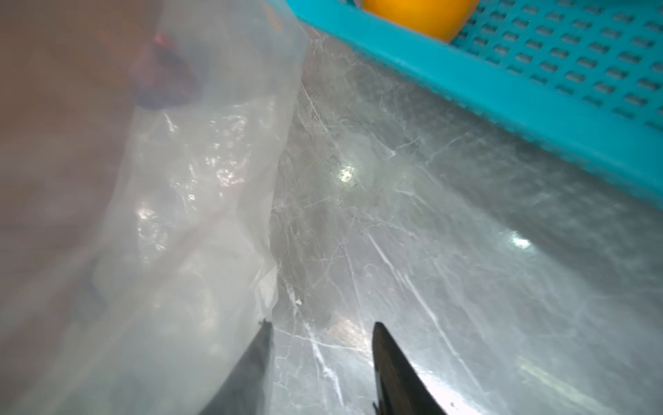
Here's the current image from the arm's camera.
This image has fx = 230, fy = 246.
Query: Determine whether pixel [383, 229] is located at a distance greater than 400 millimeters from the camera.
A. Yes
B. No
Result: B
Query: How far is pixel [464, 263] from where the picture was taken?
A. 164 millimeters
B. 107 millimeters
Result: A
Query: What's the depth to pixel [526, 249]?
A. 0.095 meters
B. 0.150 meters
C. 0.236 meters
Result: B
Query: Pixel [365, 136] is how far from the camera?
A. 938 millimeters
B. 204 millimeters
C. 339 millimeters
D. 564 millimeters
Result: B
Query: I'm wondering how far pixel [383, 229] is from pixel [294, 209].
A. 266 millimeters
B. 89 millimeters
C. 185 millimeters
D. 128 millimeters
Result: B
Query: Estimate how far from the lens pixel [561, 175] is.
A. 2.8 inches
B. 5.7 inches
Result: B
